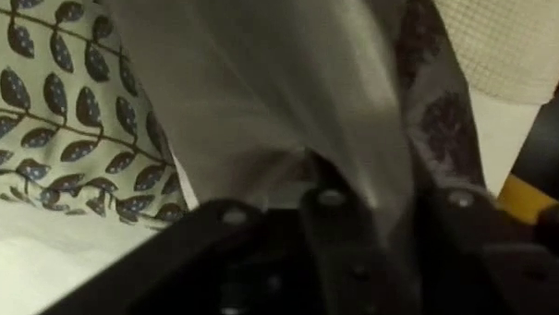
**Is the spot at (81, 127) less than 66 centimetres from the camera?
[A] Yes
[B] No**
[A] Yes

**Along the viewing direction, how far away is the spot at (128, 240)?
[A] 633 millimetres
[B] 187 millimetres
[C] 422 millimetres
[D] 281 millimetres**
[C] 422 millimetres

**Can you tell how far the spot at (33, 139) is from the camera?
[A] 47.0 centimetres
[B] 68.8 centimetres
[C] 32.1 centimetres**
[C] 32.1 centimetres

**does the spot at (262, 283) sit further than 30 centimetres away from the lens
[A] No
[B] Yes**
[A] No

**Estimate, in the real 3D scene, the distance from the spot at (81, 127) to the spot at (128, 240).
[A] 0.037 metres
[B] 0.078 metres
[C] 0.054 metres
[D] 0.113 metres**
[D] 0.113 metres

